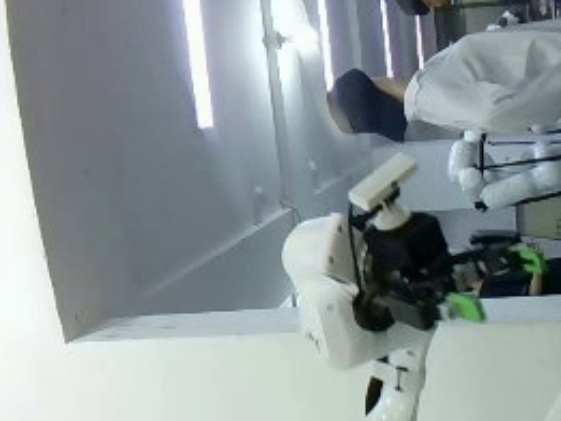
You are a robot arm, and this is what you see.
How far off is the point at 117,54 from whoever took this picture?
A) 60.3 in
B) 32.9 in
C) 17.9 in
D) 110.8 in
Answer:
D
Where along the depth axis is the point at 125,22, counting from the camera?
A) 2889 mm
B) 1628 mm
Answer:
A
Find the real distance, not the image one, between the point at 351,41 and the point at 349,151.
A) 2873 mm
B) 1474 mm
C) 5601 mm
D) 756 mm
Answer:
D
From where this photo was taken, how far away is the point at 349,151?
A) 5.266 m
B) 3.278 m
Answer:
A
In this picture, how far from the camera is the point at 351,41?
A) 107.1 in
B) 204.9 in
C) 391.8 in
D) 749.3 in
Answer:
B
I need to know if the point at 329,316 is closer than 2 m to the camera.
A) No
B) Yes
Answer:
B
